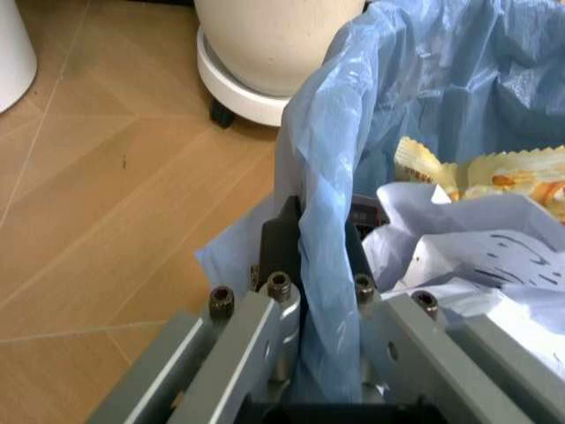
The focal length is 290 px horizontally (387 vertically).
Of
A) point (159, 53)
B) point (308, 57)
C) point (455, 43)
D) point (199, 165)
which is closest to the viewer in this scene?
point (455, 43)

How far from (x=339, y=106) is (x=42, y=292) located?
1.866 feet

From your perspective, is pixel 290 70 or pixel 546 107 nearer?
pixel 546 107

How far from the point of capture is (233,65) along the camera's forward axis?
606 millimetres

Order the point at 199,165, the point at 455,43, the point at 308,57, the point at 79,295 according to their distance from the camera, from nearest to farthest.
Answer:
the point at 455,43 < the point at 79,295 < the point at 308,57 < the point at 199,165

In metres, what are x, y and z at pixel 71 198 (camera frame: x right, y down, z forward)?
(-0.413, -0.022, 0.559)

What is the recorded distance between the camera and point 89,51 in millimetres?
779

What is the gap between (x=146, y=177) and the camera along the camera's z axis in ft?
1.998

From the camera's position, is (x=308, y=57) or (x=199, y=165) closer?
(x=308, y=57)

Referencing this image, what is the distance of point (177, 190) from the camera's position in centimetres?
60.6

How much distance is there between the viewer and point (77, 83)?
0.713 m

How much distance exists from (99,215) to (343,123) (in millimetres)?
584

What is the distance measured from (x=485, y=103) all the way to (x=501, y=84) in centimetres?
1.0

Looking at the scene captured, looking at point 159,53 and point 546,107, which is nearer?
point 546,107

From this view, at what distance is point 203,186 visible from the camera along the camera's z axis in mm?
622

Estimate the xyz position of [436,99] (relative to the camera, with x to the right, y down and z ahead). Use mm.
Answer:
(96, -52, 175)

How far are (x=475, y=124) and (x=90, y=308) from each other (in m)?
0.549

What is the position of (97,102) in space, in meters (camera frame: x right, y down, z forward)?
(-0.447, -0.201, 0.692)

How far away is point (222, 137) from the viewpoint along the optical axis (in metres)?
0.700

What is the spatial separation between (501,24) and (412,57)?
4.4 centimetres

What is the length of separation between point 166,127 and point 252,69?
246mm

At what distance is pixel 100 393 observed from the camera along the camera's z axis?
41.6cm

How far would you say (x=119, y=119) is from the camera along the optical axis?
2.219 ft
